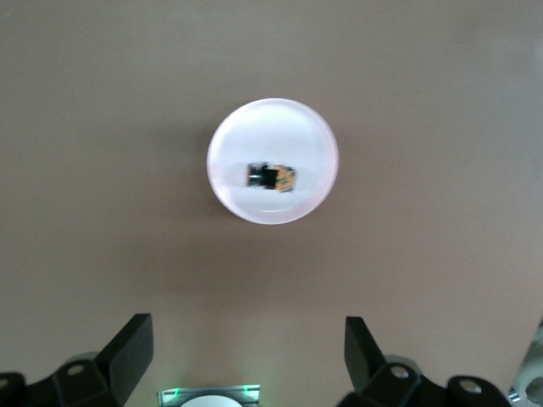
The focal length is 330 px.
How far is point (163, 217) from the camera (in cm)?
50.1
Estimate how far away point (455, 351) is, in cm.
67.2
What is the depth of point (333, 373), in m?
0.654
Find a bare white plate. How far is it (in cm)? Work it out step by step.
Location: (280, 131)
Edges: (207, 161), (338, 161)
Apparent span = 338 − 207 = 131 px
Actual span ≈ 19.0 cm
Depth = focal length × actual span ÷ apparent span = 330 × 19.0 ÷ 131 = 47.9 cm
